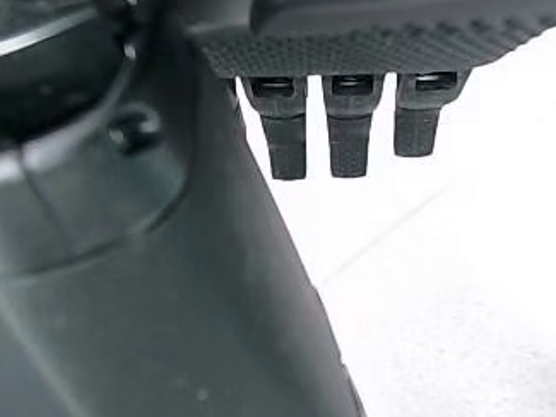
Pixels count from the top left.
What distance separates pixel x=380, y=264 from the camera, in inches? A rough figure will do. 25 in
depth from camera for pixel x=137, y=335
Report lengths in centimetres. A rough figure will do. 6 cm
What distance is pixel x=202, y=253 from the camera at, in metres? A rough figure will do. 0.06 m
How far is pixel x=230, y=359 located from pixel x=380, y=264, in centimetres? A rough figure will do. 58 cm
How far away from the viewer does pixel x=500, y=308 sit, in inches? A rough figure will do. 21 in
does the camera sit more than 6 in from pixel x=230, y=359 no
